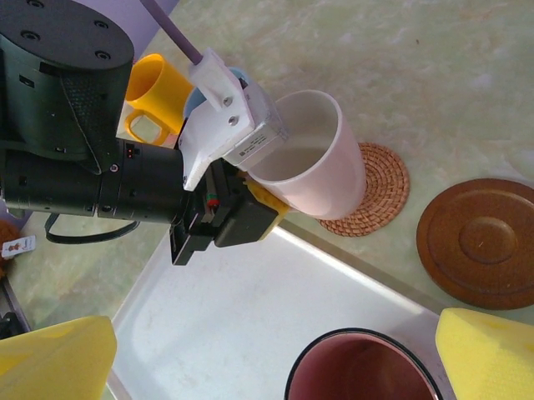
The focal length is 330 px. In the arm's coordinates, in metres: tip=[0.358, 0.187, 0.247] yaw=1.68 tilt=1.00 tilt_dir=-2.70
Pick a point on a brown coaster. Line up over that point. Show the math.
Brown coaster: at (476, 229)
Spot straight below the gripper: (396, 353)
Gap right in the picture ≈ 0.083 m
Gap up in the picture ≈ 0.094 m
Picture right, in the arm's axes = (cos(yaw), sin(yaw)) = (cos(1.68), sin(1.68)) = (-0.109, 0.994)
Picture up, in the arm's axes = (-sin(yaw), cos(yaw)) = (-0.994, -0.109)
Move = gap right · picture right + gap up · picture up = 0.083 · (-0.109, 0.994) + 0.094 · (-0.994, -0.109) = (-0.102, 0.072) m
New position = tip + move = (0.358, 0.187) + (-0.102, 0.072) = (0.256, 0.259) m
Length of the move = √((-0.102)² + 0.072²) = 0.125 m
Lined up before the move (within 0.02 m)? 0.125 ≥ 0.02, so no
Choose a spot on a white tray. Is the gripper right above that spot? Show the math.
White tray: at (215, 328)
Spot straight below the gripper: (396, 353)
Gap right in the picture ≈ -0.190 m
Gap up in the picture ≈ 0.033 m
Picture right, in the arm's axes = (cos(yaw), sin(yaw)) = (cos(1.68), sin(1.68)) = (-0.109, 0.994)
Picture up, in the arm's axes = (-sin(yaw), cos(yaw)) = (-0.994, -0.109)
Move = gap right · picture right + gap up · picture up = -0.190 · (-0.109, 0.994) + 0.033 · (-0.994, -0.109) = (-0.012, -0.192) m
New position = tip + move = (0.358, 0.187) + (-0.012, -0.192) = (0.346, -0.005) m
Length of the move = √((-0.012)² + (-0.192)²) = 0.192 m
Lined up (within 0.02 m)? 0.192 ≥ 0.02, so no
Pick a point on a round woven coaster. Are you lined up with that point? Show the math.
Round woven coaster: at (386, 172)
Spot straight below the gripper: (396, 353)
Gap right in the picture ≈ 0.021 m (as if seen from straight overhead; perspective puts the point's pixel left of the landing spot)
Gap up in the picture ≈ 0.168 m
Picture right, in the arm's axes = (cos(yaw), sin(yaw)) = (cos(1.68), sin(1.68)) = (-0.109, 0.994)
Picture up, in the arm's axes = (-sin(yaw), cos(yaw)) = (-0.994, -0.109)
Move = gap right · picture right + gap up · picture up = 0.021 · (-0.109, 0.994) + 0.168 · (-0.994, -0.109) = (-0.169, 0.003) m
New position = tip + move = (0.358, 0.187) + (-0.169, 0.003) = (0.189, 0.190) m
Length of the move = √((-0.169)² + 0.003²) = 0.169 m
Lined up (within 0.02 m)? 0.169 ≥ 0.02, so no
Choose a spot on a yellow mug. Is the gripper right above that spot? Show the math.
Yellow mug: at (158, 91)
Spot straight below the gripper: (396, 353)
Gap right in the picture ≈ -0.227 m
Gap up in the picture ≈ 0.322 m
Picture right, in the arm's axes = (cos(yaw), sin(yaw)) = (cos(1.68), sin(1.68)) = (-0.109, 0.994)
Picture up, in the arm's axes = (-sin(yaw), cos(yaw)) = (-0.994, -0.109)
Move = gap right · picture right + gap up · picture up = -0.227 · (-0.109, 0.994) + 0.322 · (-0.994, -0.109) = (-0.295, -0.261) m
New position = tip + move = (0.358, 0.187) + (-0.295, -0.261) = (0.063, -0.074) m
Length of the move = √((-0.295)² + (-0.261)²) = 0.394 m
Lined up (within 0.02 m)? 0.394 ≥ 0.02, so no
